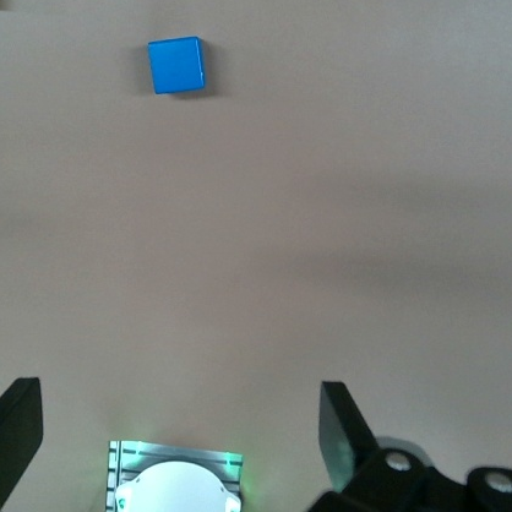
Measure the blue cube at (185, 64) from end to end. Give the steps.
True size ≈ 5.4 cm
Edges: (150, 69), (205, 62)
Size in the image = √((205 − 150)² + (69 − 62)²) = 55 px
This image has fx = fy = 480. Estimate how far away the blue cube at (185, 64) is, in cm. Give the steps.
Depth = focal length × true size / size in the image = 480 × 5.4 / 55 = 47.1 cm
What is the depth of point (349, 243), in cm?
56.9
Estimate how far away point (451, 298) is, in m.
0.59
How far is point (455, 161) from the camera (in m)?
0.53
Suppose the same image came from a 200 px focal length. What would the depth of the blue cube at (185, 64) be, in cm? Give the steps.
Depth = focal length × true size / size in the image = 200 × 5.4 / 55 = 19.6 cm
